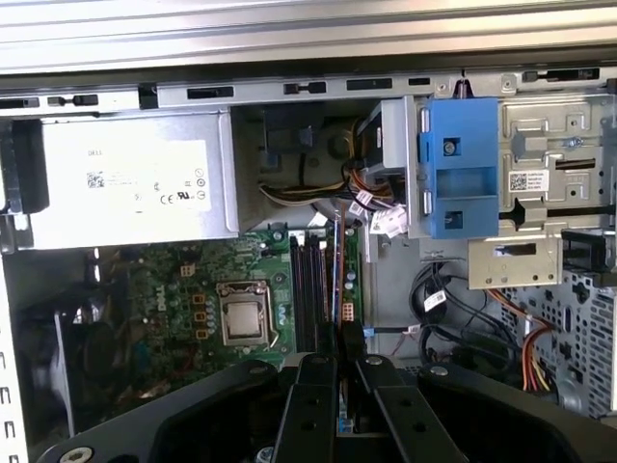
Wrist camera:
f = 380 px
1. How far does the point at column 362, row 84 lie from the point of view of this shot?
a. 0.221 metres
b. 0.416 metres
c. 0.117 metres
a. 0.221 metres
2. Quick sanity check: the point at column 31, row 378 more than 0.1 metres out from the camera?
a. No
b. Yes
b. Yes
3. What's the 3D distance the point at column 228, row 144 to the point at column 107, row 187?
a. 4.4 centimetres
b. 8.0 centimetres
b. 8.0 centimetres
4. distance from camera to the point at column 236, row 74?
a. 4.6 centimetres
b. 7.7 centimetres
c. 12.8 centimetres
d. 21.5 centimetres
d. 21.5 centimetres
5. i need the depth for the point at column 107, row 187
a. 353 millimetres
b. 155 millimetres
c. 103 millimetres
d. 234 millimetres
d. 234 millimetres
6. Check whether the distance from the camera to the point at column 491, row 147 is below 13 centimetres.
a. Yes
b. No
b. No
